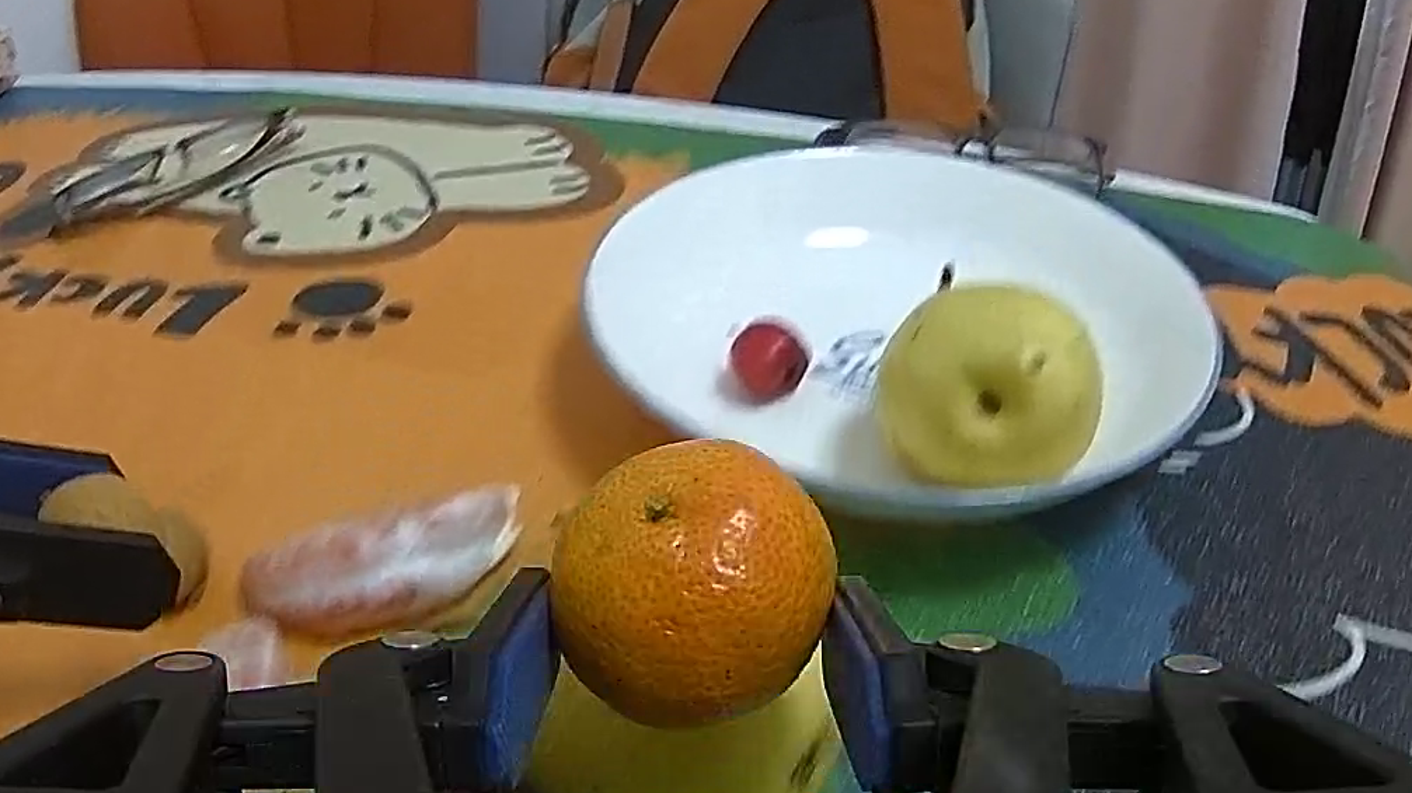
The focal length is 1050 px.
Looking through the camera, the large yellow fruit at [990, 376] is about 248 mm away.
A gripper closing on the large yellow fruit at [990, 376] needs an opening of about 59 mm.
